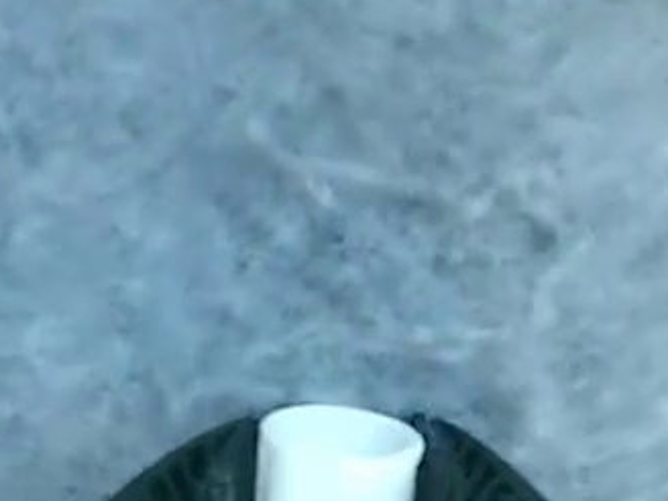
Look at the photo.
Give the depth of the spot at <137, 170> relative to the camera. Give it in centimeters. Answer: Somewhere near 11.7 cm.
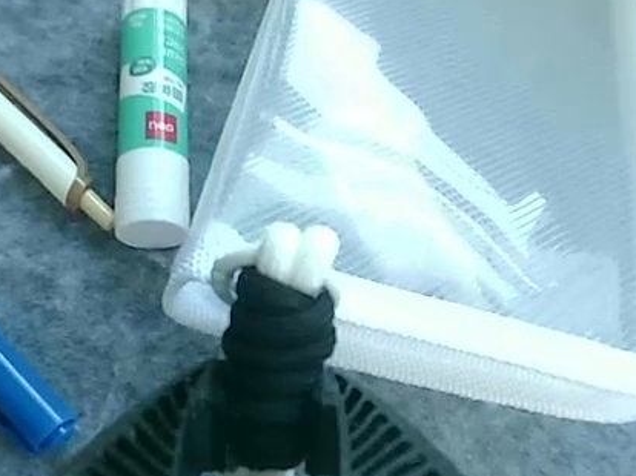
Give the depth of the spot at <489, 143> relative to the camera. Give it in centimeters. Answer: Somewhere near 22.0 cm.
